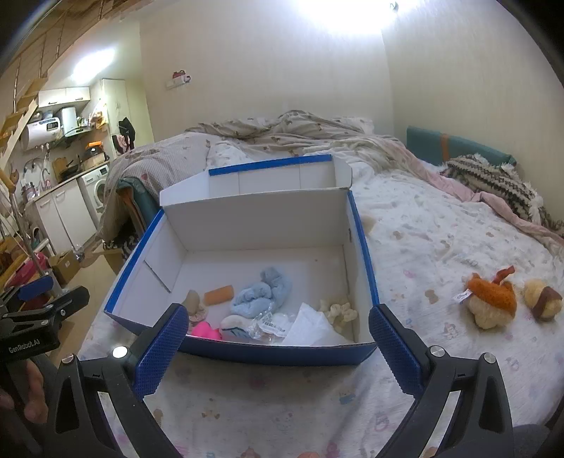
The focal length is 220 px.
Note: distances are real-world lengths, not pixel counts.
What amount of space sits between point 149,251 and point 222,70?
5.638 feet

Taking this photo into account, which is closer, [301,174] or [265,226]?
[265,226]

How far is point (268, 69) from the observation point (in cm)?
129.2

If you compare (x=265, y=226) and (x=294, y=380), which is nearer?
(x=294, y=380)

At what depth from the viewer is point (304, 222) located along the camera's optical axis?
0.367 meters

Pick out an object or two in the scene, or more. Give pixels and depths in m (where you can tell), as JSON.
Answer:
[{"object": "pink toy", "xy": [204, 330], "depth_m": 0.276}, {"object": "orange plush", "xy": [492, 299]}, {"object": "light blue cloth", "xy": [262, 296], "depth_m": 0.303}, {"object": "white plastic bag", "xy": [303, 326], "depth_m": 0.243}, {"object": "brown-and-cream plush", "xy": [541, 299]}, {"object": "open blue-and-white cardboard box", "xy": [260, 218], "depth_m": 0.369}]

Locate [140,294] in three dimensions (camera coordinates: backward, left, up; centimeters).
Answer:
(-29.1, 22.5, -8.0)

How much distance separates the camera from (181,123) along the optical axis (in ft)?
4.884

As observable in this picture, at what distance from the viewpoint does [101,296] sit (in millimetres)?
1123

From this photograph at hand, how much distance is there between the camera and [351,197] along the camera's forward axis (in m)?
0.296

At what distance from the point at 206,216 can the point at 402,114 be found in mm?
1771

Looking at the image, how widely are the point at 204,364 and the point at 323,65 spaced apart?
193.6 cm

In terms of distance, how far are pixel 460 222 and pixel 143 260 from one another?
76.7 centimetres

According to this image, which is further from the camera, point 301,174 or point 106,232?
point 106,232

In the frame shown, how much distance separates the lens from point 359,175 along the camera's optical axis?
86.9 cm

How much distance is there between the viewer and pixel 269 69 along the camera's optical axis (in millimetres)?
1292

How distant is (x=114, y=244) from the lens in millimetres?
738

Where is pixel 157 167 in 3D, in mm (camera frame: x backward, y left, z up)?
(-624, 421, 264)
